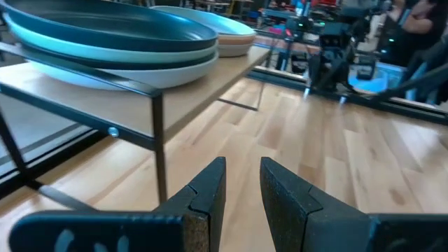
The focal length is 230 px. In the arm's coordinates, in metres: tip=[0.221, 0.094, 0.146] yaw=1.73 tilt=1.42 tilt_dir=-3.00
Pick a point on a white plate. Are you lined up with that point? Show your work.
White plate: pixel (66, 47)
Where the gripper would land if it went straight down: below the image
Gap right in the image ≈ -0.126 m
Gap up in the image ≈ 0.078 m
Image right, in the arm's axes = (cos(yaw), sin(yaw)) = (cos(1.73), sin(1.73)) = (-0.159, 0.987)
Image up, in the arm's axes = (-sin(yaw), cos(yaw)) = (-0.987, -0.159)
Move = gap right · image right + gap up · image up = -0.126 · (-0.159, 0.987) + 0.078 · (-0.987, -0.159) = (-0.057, -0.137) m
New position = tip + move = (0.221, 0.094) + (-0.057, -0.137) = (0.164, -0.043) m
Length of the move = √((-0.057)² + (-0.137)²) = 0.148 m
Lined up (within 0.02 m)? 0.148 ≥ 0.02, so no
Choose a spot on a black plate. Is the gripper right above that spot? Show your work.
Black plate: pixel (101, 24)
Where the gripper would land if it went straight down: below the image
Gap right in the image ≈ -0.168 m
Gap up in the image ≈ 0.219 m
Image right, in the arm's axes = (cos(yaw), sin(yaw)) = (cos(1.73), sin(1.73)) = (-0.159, 0.987)
Image up, in the arm's axes = (-sin(yaw), cos(yaw)) = (-0.987, -0.159)
Move = gap right · image right + gap up · image up = -0.168 · (-0.159, 0.987) + 0.219 · (-0.987, -0.159) = (-0.189, -0.201) m
New position = tip + move = (0.221, 0.094) + (-0.189, -0.201) = (0.032, -0.107) m
Length of the move = √((-0.189)² + (-0.201)²) = 0.276 m
Lined up (within 0.02 m)? 0.276 ≥ 0.02, so no
